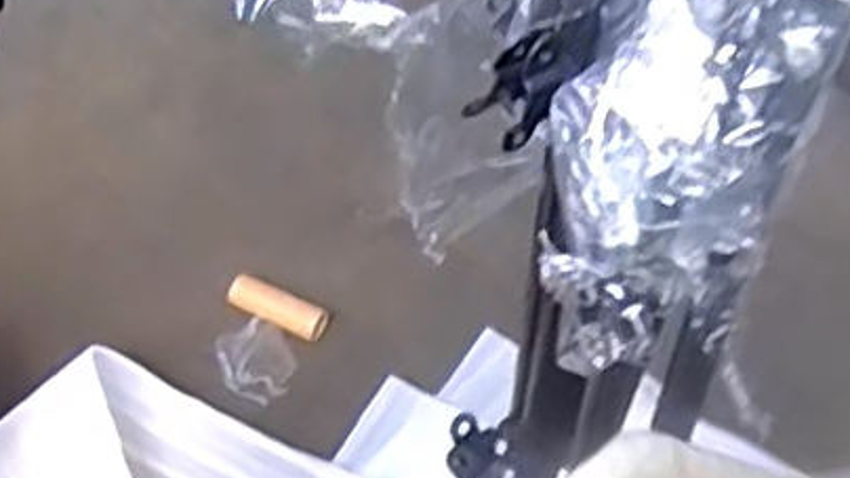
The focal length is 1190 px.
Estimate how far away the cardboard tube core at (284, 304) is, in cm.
122.9
